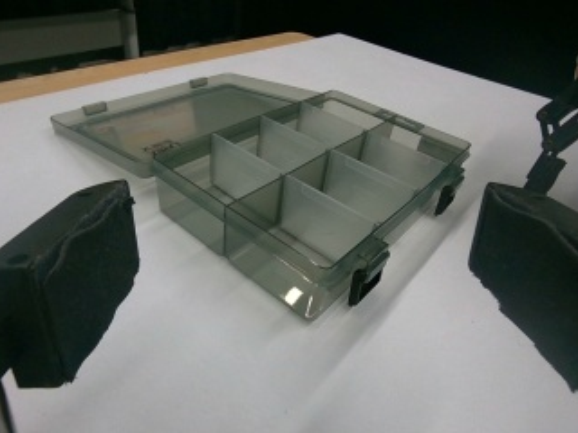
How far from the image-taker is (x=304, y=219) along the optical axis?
9.33 inches

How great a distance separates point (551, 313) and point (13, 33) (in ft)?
5.450

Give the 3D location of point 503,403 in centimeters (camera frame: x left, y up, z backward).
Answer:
(-9.9, -8.6, -18.3)

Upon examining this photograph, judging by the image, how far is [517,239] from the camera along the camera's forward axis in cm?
8.0

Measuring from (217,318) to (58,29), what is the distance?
1.566m

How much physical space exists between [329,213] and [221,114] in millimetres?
204

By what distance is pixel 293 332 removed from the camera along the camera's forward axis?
19.6 centimetres

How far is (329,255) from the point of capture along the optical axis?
23.6 centimetres

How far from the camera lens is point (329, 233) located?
23.0 cm

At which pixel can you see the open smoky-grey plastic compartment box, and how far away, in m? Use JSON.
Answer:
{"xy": [300, 193], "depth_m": 0.230}

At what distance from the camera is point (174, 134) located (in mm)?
335

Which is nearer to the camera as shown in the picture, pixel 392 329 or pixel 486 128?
pixel 392 329

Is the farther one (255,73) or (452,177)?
(255,73)

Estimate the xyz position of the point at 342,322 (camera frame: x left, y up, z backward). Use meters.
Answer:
(-0.028, -0.055, -0.206)

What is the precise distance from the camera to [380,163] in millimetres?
300

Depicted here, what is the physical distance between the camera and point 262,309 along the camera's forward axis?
205 mm

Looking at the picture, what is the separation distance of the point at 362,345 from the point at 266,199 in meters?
0.095

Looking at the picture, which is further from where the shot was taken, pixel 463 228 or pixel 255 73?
pixel 255 73
